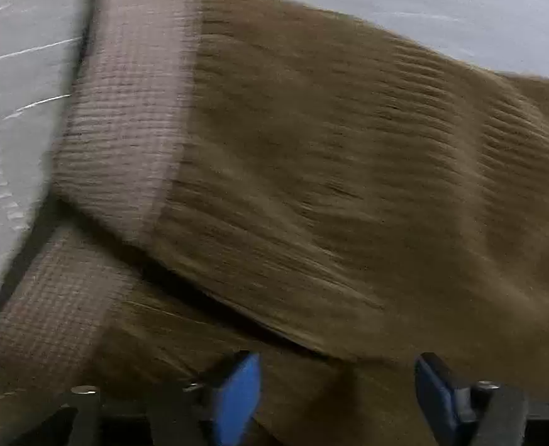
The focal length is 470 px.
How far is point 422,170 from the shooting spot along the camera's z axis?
165 mm

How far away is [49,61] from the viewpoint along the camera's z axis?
0.227 meters

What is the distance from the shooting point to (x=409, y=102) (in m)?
0.168

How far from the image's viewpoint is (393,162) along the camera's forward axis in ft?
0.545

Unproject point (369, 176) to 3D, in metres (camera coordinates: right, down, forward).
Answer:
(0.034, -0.017, 0.167)

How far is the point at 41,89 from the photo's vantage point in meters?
0.222

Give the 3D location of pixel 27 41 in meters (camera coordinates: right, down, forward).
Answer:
(-0.139, -0.101, 0.223)

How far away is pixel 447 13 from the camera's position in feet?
1.098

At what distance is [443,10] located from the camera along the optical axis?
33.4 centimetres

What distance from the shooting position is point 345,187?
167mm

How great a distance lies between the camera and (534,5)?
397 mm
